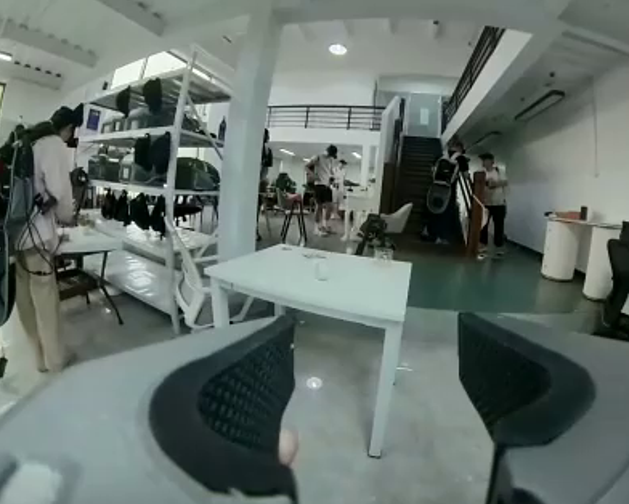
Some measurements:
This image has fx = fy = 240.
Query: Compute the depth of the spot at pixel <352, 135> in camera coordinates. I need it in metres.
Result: approximately 6.27 m
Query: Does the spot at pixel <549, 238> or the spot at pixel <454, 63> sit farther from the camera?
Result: the spot at pixel <454, 63>
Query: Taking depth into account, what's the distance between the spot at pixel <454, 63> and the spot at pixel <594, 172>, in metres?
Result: approximately 5.72 m
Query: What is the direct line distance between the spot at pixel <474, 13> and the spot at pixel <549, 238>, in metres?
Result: approximately 2.51 m
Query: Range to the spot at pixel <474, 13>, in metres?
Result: approximately 0.96 m
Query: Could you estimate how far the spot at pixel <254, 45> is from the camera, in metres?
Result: approximately 1.54 m
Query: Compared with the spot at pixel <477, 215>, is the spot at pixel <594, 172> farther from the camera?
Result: no
